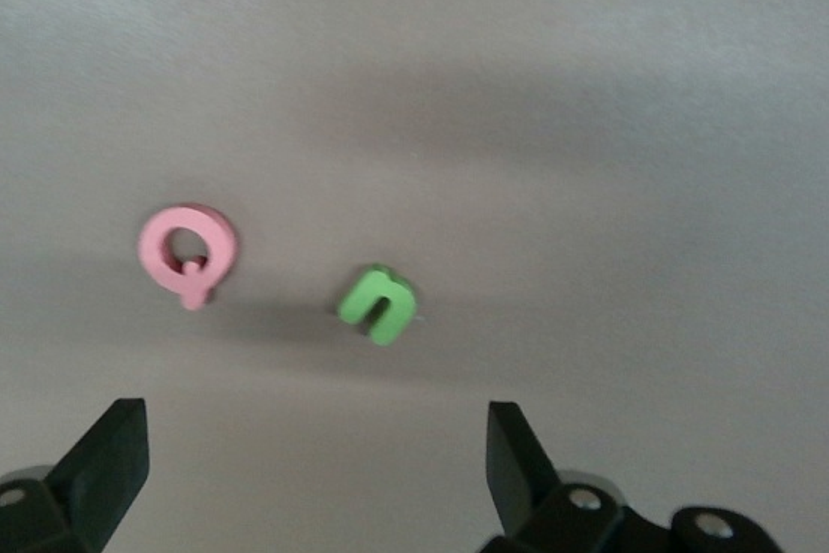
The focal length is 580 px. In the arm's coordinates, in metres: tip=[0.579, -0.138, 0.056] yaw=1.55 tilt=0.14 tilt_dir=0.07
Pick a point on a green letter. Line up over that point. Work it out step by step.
Green letter: at (397, 302)
Spot straight below the gripper: (324, 335)
Gap right in the picture ≈ 0.028 m
Gap up in the picture ≈ 0.017 m
Picture right, in the arm's axes = (cos(yaw), sin(yaw)) = (cos(1.55), sin(1.55)) = (0.021, 1.000)
Picture up, in the arm's axes = (-sin(yaw), cos(yaw)) = (-1.000, 0.021)
Move = gap right × picture right + gap up × picture up = 0.028 × (0.021, 1.000) + 0.017 × (-1.000, 0.021) = (-0.016, 0.028) m
New position = tip + move = (0.579, -0.138) + (-0.016, 0.028) = (0.563, -0.110) m
Distance to move = √((-0.016)² + 0.028²) = 0.032 m
Lined up before the move (within 0.02 m)? 0.032 ≥ 0.02, so no
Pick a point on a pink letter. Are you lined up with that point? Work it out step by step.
Pink letter: at (188, 251)
Spot straight below the gripper: (324, 335)
Gap right in the picture ≈ -0.050 m
Gap up in the picture ≈ 0.036 m
Picture right, in the arm's axes = (cos(yaw), sin(yaw)) = (cos(1.55), sin(1.55)) = (0.021, 1.000)
Picture up, in the arm's axes = (-sin(yaw), cos(yaw)) = (-1.000, 0.021)
Move = gap right × picture right + gap up × picture up = -0.050 × (0.021, 1.000) + 0.036 × (-1.000, 0.021) = (-0.037, -0.049) m
New position = tip + move = (0.579, -0.138) + (-0.037, -0.049) = (0.542, -0.187) m
Distance to move = √((-0.037)² + (-0.049)²) = 0.061 m
Lined up (within 0.02 m)? 0.061 ≥ 0.02, so no
